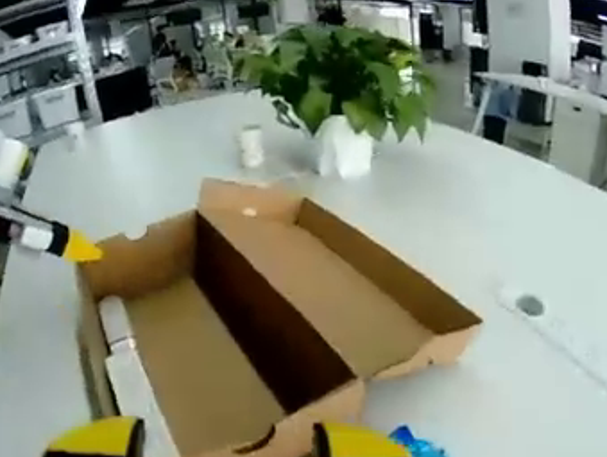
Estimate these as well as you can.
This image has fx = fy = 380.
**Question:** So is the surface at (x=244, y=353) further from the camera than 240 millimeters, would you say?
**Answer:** Yes

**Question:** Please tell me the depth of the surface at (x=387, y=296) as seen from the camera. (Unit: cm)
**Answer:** 39.2 centimeters

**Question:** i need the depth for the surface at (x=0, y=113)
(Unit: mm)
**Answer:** 1621 millimeters

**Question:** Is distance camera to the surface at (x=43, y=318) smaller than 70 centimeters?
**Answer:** Yes

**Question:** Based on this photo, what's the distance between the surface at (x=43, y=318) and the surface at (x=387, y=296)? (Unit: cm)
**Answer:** 41.2 centimeters

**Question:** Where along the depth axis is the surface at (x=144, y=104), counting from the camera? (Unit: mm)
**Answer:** 2573 millimeters

